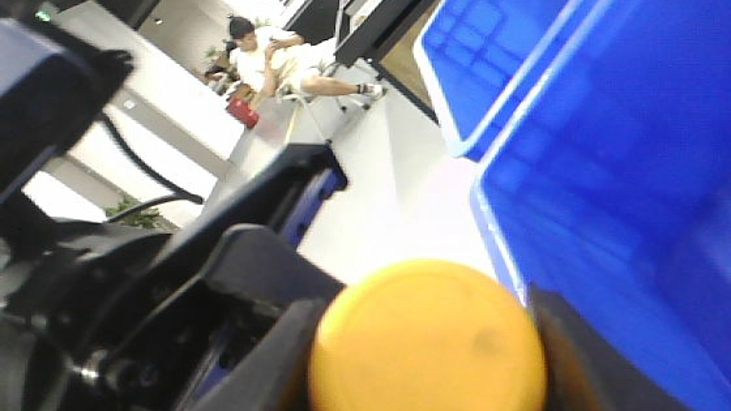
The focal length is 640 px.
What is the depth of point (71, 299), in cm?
15.4
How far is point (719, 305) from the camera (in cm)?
42.1
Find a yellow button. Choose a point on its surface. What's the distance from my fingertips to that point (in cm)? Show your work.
Where the fingertips would meet: at (430, 344), depth ≈ 11.7 cm
Yellow button: at (427, 362), depth ≈ 9.2 cm
Ahead = object depth - fingertip depth = 9.2 - 11.7 = -2.5 cm
Right of the fingertips ≈ -0.1 cm
Down from the fingertips ≈ -0.4 cm
Total distance = sqrt(ahead^2 + right^2 + down^2) = sqrt((-2.5)^2 + (-0.1)^2 + (-0.4)^2) = 2.5 cm
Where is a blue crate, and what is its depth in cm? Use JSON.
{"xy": [648, 185], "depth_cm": 46.3}
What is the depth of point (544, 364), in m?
0.099
